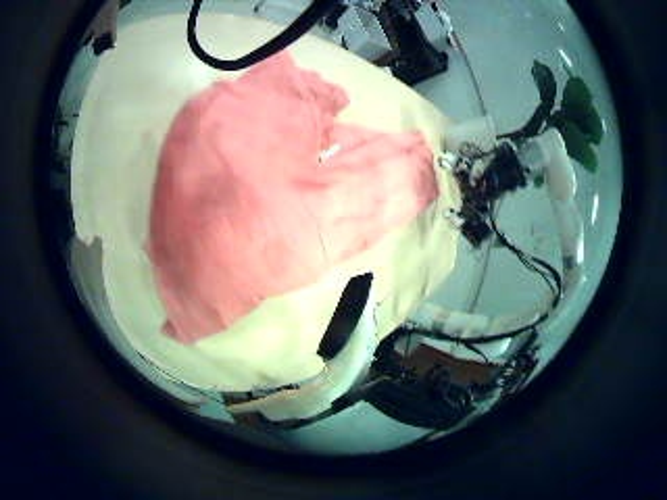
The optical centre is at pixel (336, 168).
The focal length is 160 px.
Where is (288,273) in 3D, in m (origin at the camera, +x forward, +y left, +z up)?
(0.168, 0.058, -0.130)

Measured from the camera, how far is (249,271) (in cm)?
14.1

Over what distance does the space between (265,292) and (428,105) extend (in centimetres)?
69.0

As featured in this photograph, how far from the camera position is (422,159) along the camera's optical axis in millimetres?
391

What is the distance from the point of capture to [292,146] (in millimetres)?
202

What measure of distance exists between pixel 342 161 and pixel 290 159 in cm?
9.1

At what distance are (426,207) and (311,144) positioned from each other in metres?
0.400

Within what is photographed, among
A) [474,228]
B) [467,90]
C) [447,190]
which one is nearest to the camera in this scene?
[474,228]

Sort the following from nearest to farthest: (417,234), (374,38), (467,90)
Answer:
(417,234), (467,90), (374,38)

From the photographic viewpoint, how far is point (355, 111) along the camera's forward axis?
0.300 m

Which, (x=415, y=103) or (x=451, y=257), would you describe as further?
(x=451, y=257)

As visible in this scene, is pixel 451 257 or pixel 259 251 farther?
pixel 451 257

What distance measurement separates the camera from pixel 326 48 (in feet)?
0.905

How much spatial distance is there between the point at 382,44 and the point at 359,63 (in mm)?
977

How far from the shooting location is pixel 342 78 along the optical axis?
29.2 centimetres

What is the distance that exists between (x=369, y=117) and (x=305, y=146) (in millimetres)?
176

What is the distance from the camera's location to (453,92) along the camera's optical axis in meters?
0.992

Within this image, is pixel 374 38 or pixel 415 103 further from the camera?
pixel 374 38

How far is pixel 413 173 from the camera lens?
0.373 m

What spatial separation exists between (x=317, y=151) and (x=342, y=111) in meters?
0.105

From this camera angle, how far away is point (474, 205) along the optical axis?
0.262 m

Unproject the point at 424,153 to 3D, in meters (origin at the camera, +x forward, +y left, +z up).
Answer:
(0.401, -0.244, 0.044)

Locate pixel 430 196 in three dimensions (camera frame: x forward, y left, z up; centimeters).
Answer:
(40.6, -27.0, -8.0)
